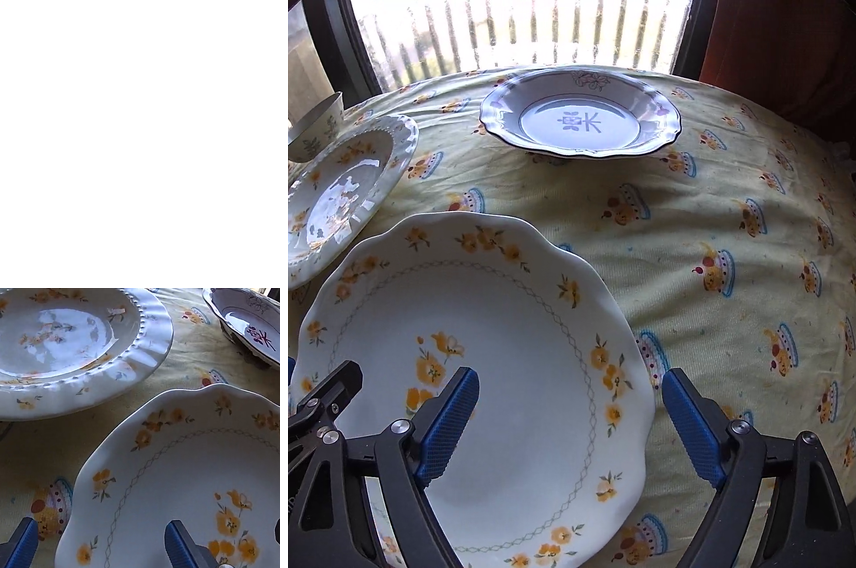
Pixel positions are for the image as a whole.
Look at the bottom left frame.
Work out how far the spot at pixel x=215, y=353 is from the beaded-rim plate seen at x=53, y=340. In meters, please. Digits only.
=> 0.158
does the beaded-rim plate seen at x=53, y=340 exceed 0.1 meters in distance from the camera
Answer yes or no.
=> Yes.
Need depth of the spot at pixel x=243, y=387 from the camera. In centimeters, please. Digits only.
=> 20.7
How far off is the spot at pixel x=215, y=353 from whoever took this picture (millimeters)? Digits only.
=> 226
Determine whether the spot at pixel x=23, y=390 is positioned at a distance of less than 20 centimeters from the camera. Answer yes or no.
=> Yes.
